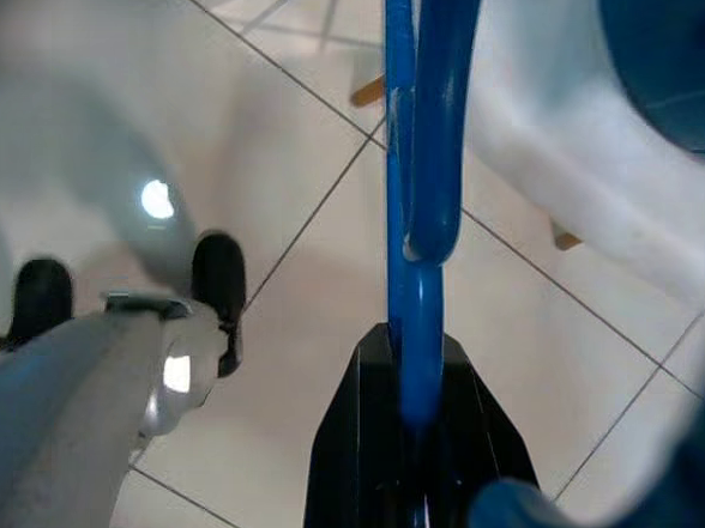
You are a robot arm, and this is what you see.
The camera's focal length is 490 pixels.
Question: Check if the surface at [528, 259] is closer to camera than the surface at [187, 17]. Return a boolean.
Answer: False

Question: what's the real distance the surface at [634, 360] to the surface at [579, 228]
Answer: Approx. 0.596 m

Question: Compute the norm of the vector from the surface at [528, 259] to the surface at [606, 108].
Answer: Approx. 0.463 m

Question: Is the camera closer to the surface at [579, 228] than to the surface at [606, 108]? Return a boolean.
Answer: False

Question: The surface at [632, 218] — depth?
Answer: Approx. 0.304 m

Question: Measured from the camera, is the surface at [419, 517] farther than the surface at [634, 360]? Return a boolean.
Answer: False

